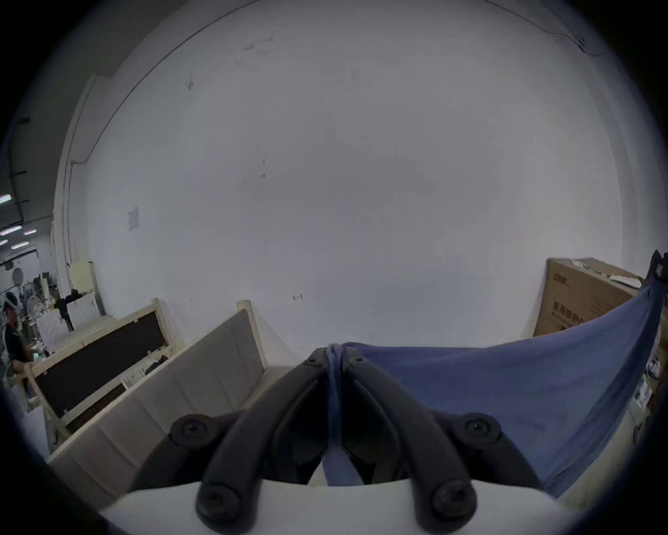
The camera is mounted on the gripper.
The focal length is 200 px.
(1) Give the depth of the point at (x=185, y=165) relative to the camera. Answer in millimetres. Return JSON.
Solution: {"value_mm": 806}
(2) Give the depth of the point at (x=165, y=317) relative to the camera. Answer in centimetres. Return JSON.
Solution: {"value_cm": 107.9}
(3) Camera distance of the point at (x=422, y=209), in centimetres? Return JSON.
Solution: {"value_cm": 68.0}
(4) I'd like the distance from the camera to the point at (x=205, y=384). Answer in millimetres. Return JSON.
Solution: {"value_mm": 529}
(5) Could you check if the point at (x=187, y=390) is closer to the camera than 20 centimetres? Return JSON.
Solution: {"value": false}
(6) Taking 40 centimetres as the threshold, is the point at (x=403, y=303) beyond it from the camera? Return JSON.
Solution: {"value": true}
